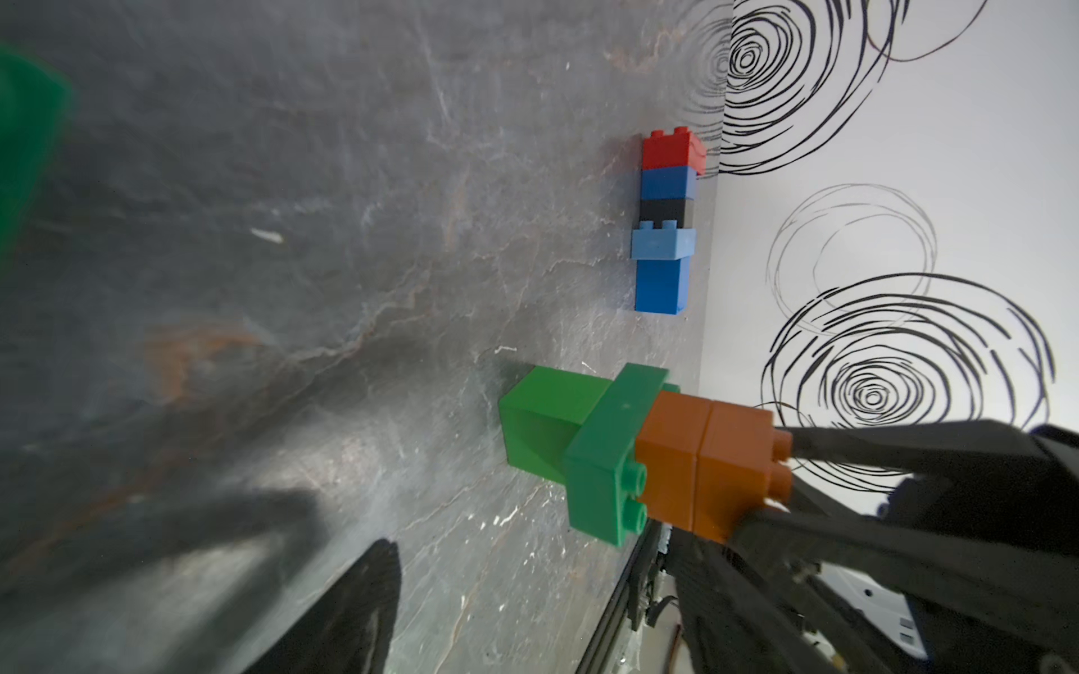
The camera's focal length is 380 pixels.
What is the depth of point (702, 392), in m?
0.690
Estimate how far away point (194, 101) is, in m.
0.067
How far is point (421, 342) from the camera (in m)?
0.117
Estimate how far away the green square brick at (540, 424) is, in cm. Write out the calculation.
Actual size ~ 4.3 cm
Edges: (520, 468), (565, 371)
Apparent size = sqrt((565 - 520)**2 + (468 - 371)**2) = 107 px
Distance = focal length * actual size / apparent size = 380 * 4.3 / 107 = 15.3 cm
